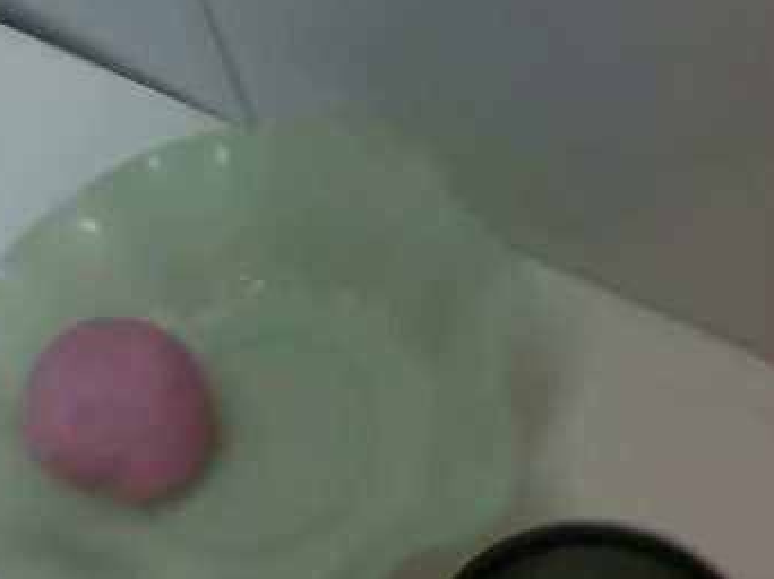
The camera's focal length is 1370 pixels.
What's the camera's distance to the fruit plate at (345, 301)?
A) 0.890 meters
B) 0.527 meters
B
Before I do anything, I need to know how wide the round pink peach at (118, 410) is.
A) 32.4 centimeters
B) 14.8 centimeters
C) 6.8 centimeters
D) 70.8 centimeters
C
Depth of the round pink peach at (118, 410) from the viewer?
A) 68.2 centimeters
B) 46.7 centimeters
B
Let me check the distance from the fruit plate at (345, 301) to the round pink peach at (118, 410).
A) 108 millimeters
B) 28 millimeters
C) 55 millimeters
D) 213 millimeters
A
